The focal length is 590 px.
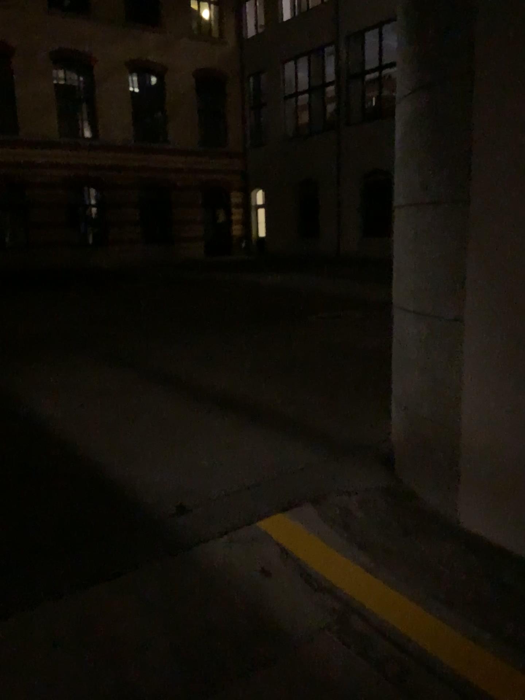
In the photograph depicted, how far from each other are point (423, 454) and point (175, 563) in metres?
1.32

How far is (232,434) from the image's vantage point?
4.04 m

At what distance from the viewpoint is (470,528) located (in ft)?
8.68

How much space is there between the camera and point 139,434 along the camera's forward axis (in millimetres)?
4156

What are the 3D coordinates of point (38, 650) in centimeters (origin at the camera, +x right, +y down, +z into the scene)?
(-76, 106, 201)

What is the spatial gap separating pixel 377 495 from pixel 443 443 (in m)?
0.48

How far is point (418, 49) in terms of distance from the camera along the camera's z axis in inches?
104

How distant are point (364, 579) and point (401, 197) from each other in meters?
1.77

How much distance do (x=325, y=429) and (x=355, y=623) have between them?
1973 mm

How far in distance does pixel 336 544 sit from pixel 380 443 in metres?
1.30

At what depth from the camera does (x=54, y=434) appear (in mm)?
4254

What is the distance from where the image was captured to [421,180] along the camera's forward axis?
2.69m

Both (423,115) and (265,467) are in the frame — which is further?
(265,467)

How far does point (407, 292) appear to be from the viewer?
2990mm

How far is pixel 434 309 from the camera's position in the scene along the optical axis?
2717 mm

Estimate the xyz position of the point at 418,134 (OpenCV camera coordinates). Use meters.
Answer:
(0.72, -0.95, 2.68)

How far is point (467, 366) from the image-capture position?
257 centimetres

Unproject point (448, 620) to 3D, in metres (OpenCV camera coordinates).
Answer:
(0.68, 1.00, 2.12)

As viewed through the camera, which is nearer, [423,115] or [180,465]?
[423,115]

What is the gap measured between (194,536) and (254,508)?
1.21 feet
